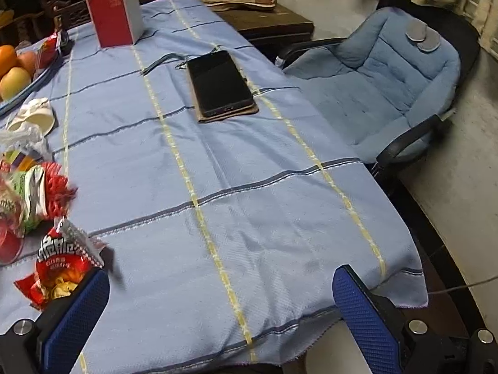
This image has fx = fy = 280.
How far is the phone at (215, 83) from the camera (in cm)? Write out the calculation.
Actual size ≈ 7.7 cm
Edges: (194, 90), (242, 76)
Size in pixels = √((242 − 194)² + (90 − 76)²) = 50 px
Distance = focal length × actual size / size in pixels = 280 × 7.7 / 50 = 43.1 cm
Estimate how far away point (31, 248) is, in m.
0.28
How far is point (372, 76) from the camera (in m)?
0.86
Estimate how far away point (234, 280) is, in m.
0.25
